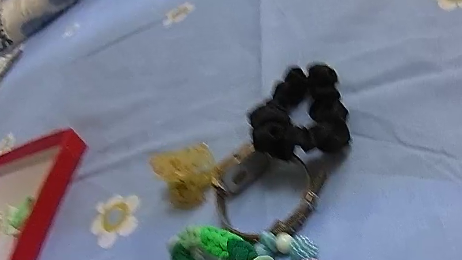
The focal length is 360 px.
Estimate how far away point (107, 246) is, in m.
0.234
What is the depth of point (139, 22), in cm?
46.4
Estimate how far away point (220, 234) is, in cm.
16.6
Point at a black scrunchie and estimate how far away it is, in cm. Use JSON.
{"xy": [276, 138], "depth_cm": 19.2}
